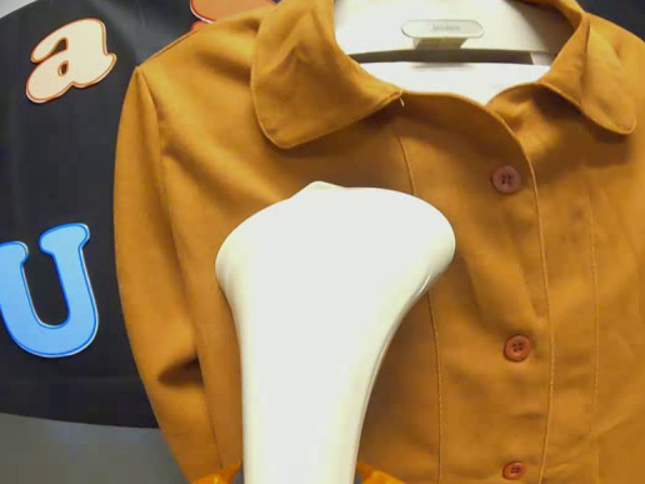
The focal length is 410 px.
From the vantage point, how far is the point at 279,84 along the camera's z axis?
20.5cm

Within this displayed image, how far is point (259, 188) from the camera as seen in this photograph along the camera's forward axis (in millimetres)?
218

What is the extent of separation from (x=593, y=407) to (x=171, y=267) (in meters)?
0.285

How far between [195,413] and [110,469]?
0.749 ft

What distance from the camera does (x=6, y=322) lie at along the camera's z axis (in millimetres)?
759

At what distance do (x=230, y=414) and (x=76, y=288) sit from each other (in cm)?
71.8

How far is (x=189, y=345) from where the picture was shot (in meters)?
0.221

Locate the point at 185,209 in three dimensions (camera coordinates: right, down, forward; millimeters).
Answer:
(-77, -23, 223)

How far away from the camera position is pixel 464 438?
0.210m

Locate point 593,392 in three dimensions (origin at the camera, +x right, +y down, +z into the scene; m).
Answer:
(0.174, 0.100, 0.200)

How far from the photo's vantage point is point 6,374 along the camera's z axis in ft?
2.518

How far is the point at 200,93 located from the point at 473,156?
16.2 cm

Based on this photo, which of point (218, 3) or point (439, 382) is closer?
point (439, 382)

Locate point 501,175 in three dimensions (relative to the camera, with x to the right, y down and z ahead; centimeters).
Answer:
(9.6, -4.3, 20.3)

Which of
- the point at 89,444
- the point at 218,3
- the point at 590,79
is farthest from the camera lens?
the point at 218,3

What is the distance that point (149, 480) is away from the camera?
303 mm

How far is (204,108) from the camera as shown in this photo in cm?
22.5

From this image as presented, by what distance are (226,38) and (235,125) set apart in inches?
3.01

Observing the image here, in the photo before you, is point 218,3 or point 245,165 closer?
point 245,165

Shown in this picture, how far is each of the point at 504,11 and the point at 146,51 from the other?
2.518 feet

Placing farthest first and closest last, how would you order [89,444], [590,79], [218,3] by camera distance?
[218,3] > [89,444] > [590,79]

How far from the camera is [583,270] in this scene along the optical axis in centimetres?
20.5
